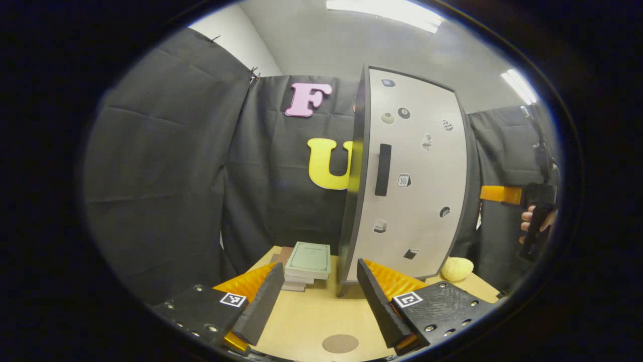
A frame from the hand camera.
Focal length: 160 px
Euclidean distance the black vertical handle at (383, 169) to the tall grey cabinet at (416, 166) (mm)	103
distance between the surface at (216, 276) and the surface at (191, 157) (mm)	825
the tall grey cabinet at (416, 166) depth estimate (mm)	372
viewer distance to the surface at (220, 217) (mm)	822
distant one of the surface at (429, 115), the surface at (191, 157)	surface at (191, 157)
measured depth of the black vertical handle at (383, 169) (mm)	372
the surface at (412, 117) distance to camera (mm)	366
deeper of the surface at (227, 95) and the surface at (391, 116)	surface at (227, 95)
